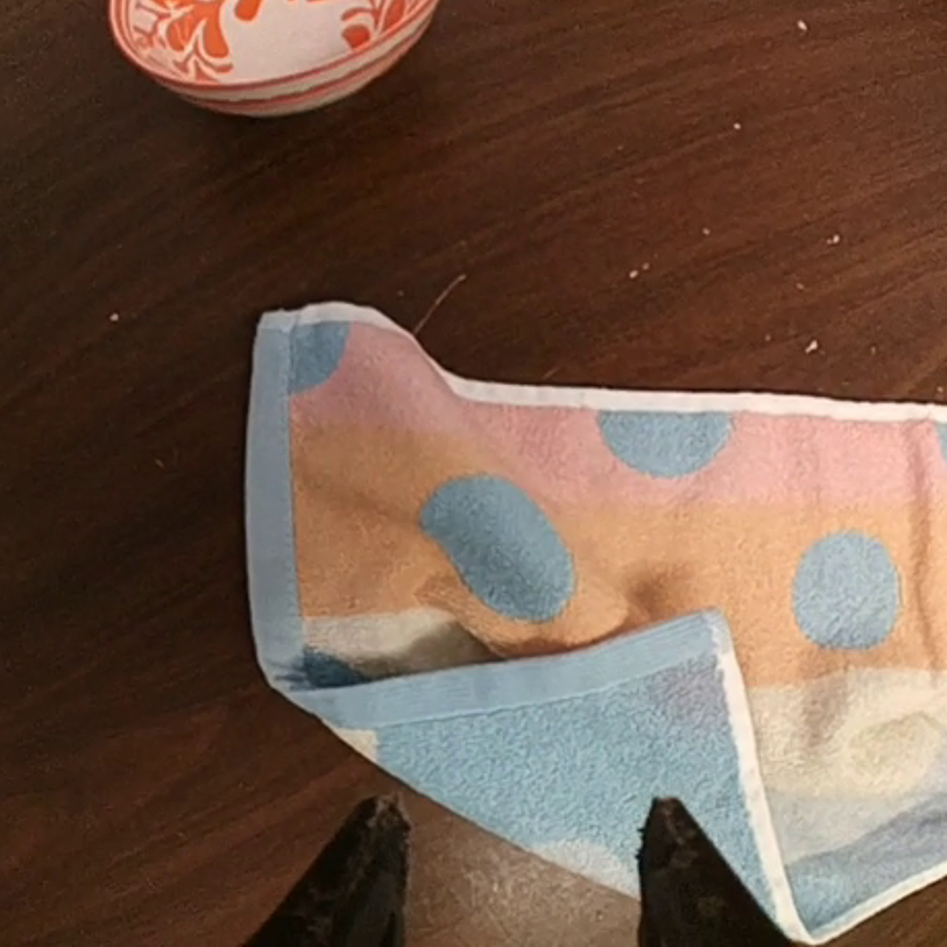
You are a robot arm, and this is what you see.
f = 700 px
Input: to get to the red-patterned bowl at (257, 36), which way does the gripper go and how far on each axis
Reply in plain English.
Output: 3.9 inches to the left, 5.8 inches up and 7.7 inches forward, relative to the hand.
